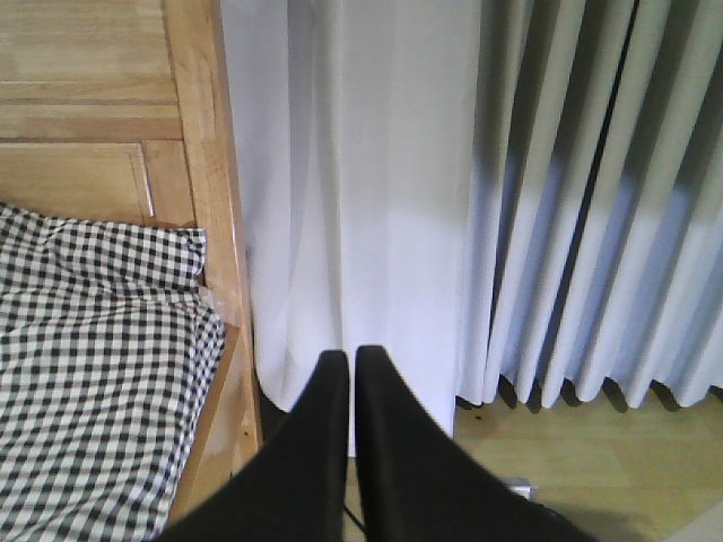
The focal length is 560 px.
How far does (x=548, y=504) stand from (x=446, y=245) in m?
0.60

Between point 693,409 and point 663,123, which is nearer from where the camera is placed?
point 663,123

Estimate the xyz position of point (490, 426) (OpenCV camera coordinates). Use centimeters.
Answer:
(34.0, 42.3, 134.0)

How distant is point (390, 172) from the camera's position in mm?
971

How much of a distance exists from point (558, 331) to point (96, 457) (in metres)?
0.97

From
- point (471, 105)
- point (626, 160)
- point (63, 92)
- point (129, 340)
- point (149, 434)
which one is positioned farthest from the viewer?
point (626, 160)

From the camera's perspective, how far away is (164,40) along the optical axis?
78.0 centimetres

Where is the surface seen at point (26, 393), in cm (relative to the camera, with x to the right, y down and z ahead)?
(-38.6, 17.4, 68.1)

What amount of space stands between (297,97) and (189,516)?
37.04 inches

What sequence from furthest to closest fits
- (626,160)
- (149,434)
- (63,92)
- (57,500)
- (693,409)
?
(693,409)
(626,160)
(63,92)
(149,434)
(57,500)

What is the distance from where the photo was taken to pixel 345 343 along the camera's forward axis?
3.423ft

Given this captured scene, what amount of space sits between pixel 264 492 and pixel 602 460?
54.90 inches

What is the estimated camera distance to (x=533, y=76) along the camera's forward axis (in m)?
1.01

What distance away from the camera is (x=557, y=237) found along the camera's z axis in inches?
44.91

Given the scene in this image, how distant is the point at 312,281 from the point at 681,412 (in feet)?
3.28

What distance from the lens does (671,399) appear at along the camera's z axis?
4.634 ft

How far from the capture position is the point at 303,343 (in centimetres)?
106.6

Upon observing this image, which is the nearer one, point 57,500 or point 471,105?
point 57,500

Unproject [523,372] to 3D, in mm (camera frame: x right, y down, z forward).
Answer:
(411, 289, 1318)

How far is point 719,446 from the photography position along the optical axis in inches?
50.85

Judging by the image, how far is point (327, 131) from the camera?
911 millimetres

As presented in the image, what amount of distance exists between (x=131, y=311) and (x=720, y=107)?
1.08 metres

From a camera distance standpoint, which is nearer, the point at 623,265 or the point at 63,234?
the point at 63,234
